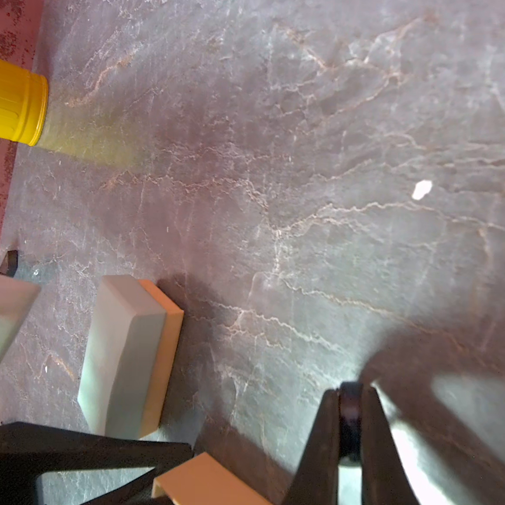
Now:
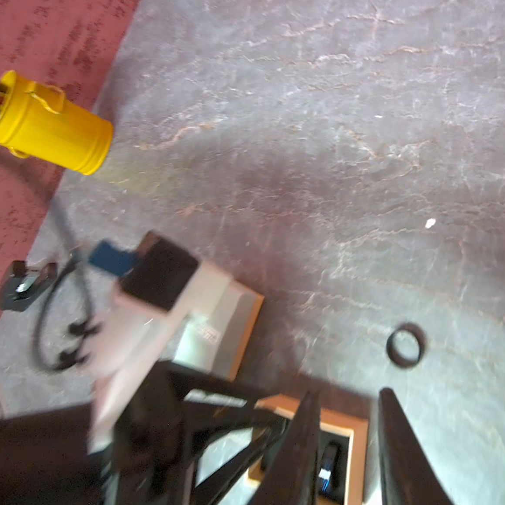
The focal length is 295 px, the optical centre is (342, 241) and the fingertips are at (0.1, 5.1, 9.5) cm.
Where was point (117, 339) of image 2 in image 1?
out of view
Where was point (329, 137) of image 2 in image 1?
[260, 48]
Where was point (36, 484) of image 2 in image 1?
out of view
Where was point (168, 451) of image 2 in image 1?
out of view
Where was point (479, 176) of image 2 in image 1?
out of view
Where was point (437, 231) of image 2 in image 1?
[435, 205]
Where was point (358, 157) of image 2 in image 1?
[300, 74]
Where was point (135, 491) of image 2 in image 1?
out of view
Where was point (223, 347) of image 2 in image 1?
[119, 391]
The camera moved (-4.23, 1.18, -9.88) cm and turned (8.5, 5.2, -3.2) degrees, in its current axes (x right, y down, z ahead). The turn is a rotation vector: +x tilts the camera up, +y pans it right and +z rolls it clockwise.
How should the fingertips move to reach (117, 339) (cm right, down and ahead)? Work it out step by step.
Same point in image 1: out of view, so can't triangulate
Depth by eye ≈ 14.6 cm
Right of the camera ≈ -11.2 cm
Down from the camera ≈ 4.5 cm
Offset = (right, down, depth) − fingertips = (-11.2, 4.5, 14.6) − (0.1, 5.1, 9.5) = (-11.3, -0.6, 5.1) cm
Between the fingers? no
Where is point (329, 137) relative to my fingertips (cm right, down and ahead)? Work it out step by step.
Same point in image 1: (260, 48)
Lens distortion: small
Without the rotation = (260, 48) rotated by (-8.5, -5.2, 3.2) degrees = (248, 97)
Shift in x = 248 − 329 = -81 px
Pixels from centre = 248 − 342 = -94 px
Depth = (focal length × move right − pixels from centre × move ahead) / shift = (295 × (-4.23) − (-94) × (-9.88)) / (-81) = (-1247.85 − 928.72) / (-81) = -2176.57 / (-81) = 26.9 cm
Right of the camera ≈ -1.2 cm
Down from the camera ≈ -8.8 cm
Offset = (right, down, depth) − fingertips = (-1.2, -8.8, 26.9) − (0.1, 5.1, 9.5) = (-1.3, -13.9, 17.4) cm
Between the fingers? no
